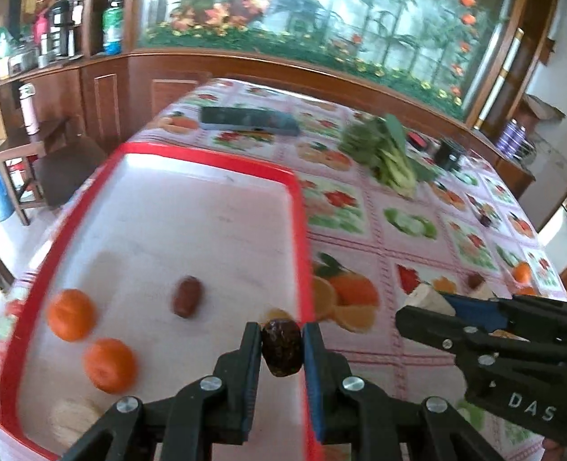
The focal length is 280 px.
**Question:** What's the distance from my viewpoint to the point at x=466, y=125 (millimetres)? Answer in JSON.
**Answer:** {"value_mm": 1221}

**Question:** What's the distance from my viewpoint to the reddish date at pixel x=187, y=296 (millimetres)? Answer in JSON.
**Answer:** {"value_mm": 177}

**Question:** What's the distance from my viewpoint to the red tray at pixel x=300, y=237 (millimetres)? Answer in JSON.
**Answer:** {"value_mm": 236}

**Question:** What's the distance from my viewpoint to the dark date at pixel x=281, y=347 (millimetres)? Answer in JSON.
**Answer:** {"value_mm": 104}

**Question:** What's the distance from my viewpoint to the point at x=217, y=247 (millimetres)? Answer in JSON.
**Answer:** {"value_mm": 233}

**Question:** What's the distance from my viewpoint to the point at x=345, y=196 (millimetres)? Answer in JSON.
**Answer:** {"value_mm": 345}

